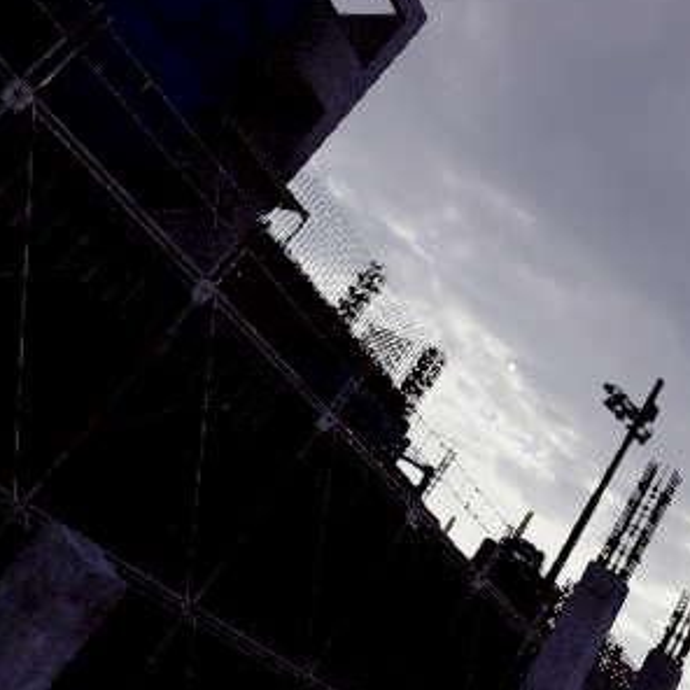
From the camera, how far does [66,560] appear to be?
624 centimetres

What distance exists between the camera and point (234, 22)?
15257mm

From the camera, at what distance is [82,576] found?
6280 mm

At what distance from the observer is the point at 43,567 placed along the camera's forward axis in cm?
632

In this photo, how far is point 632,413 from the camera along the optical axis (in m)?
32.5

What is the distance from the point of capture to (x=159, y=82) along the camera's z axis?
14.6 metres

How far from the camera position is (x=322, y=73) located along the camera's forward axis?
19482 millimetres

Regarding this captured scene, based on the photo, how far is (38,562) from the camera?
637cm

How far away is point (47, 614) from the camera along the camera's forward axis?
6.17m
